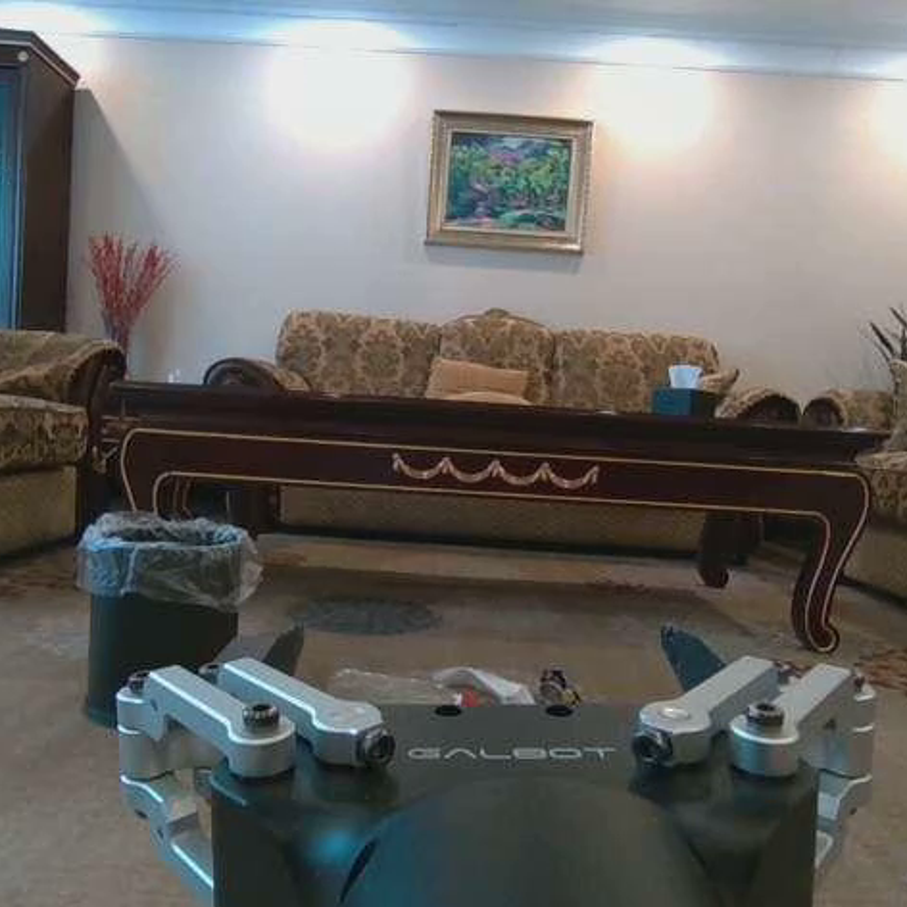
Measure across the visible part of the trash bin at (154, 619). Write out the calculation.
True span: about 20.4 cm
Edge pixels: (91, 619), (237, 619)
Span in pixels = 237 - 91 = 146 px
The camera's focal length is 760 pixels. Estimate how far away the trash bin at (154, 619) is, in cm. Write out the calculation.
Distance = focal length * true span / span in pixels = 760 * 20.4 / 146 = 106.2 cm
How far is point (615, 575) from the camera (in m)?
2.463
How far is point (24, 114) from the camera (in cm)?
334.9
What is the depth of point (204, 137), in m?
3.749
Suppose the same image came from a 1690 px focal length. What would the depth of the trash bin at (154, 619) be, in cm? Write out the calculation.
Distance = focal length * true span / span in pixels = 1690 * 20.4 / 146 = 236.1 cm
